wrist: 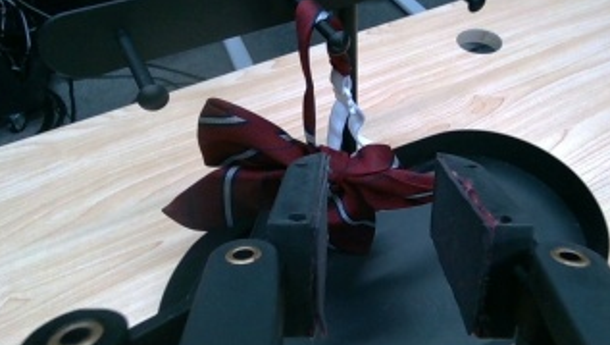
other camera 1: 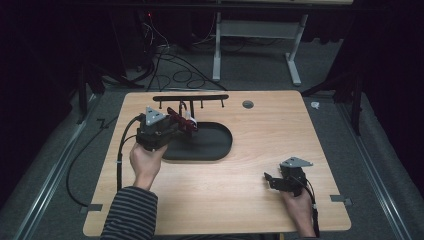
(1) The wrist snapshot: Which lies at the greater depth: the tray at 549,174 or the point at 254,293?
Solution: The tray at 549,174.
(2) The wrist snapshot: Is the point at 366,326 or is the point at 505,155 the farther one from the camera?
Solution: The point at 505,155.
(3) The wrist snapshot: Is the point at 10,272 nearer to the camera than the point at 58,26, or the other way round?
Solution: The point at 58,26.
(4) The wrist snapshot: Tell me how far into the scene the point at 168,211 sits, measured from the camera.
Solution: Around 23.3cm.
